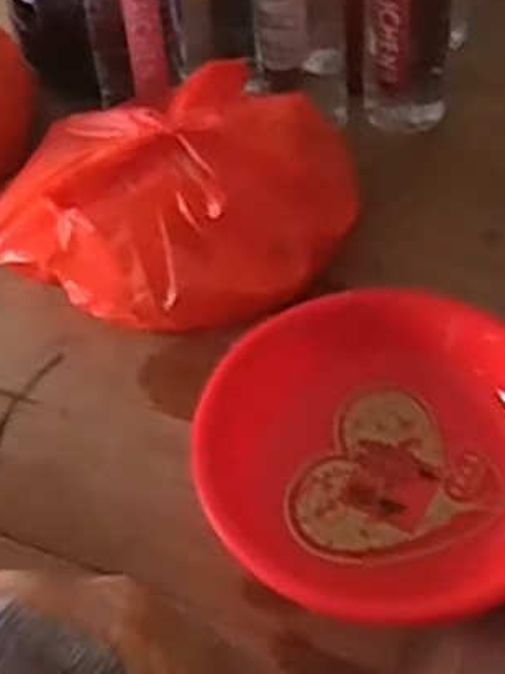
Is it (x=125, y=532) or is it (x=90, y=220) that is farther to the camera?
(x=90, y=220)

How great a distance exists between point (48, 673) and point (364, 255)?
1.422 feet

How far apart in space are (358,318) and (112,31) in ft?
0.873

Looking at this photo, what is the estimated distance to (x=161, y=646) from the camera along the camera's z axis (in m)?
0.302

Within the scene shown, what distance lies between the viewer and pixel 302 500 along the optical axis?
555mm

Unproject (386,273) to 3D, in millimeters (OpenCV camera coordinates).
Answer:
(84, -40, 677)

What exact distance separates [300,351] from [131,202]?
130 mm

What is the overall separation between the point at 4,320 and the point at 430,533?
29.0 centimetres

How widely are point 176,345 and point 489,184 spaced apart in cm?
22.6

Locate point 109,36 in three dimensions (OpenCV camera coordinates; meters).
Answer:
(-0.096, -0.201, 0.708)

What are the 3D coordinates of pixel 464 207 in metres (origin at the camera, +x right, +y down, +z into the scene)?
(0.135, -0.082, 0.683)

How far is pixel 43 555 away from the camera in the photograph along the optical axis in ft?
1.823

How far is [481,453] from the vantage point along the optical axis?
0.563 m

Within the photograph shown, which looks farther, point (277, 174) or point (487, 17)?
point (487, 17)

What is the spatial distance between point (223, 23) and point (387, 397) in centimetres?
30.8

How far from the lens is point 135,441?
59.5 cm

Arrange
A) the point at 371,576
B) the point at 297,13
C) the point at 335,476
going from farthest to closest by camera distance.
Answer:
the point at 297,13 → the point at 335,476 → the point at 371,576

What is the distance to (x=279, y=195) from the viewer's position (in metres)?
0.636

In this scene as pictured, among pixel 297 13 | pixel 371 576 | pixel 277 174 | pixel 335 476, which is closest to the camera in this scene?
pixel 371 576

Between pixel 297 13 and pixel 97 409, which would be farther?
pixel 297 13

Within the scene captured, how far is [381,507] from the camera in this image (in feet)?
1.810

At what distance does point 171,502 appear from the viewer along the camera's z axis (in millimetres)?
567

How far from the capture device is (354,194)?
26.28 inches
